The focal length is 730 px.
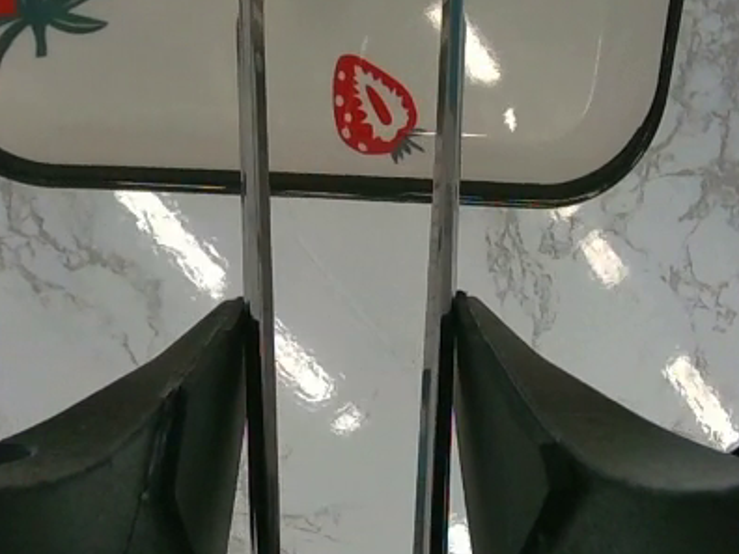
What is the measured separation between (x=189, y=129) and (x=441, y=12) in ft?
0.335

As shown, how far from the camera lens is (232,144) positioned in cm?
26.8

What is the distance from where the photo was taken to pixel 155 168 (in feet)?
0.847

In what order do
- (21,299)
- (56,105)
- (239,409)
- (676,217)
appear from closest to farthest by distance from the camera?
(239,409) → (56,105) → (21,299) → (676,217)

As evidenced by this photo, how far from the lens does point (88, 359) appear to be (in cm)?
29.4

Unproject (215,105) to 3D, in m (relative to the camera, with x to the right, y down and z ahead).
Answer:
(-0.057, -0.063, 0.264)

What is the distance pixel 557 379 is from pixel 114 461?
0.059 metres

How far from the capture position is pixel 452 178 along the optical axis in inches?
10.93

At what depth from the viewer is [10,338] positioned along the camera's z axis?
0.288 meters

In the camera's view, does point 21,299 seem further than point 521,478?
Yes

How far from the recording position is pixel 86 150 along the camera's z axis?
261mm

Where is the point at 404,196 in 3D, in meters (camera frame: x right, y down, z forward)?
(0.013, -0.030, 0.270)

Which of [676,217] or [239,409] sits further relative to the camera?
[676,217]

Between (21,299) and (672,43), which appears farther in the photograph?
(21,299)

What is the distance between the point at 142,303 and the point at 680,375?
233 mm

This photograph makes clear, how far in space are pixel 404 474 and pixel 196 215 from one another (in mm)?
146

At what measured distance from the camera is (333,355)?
0.306 m

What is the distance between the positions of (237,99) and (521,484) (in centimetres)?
20.8

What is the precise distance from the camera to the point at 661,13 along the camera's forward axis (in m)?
0.262

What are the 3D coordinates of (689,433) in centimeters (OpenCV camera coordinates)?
(14.5, 7.1, 33.9)

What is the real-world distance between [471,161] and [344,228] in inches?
2.20

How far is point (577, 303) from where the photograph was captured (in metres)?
0.311

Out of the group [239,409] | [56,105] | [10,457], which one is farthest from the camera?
[56,105]
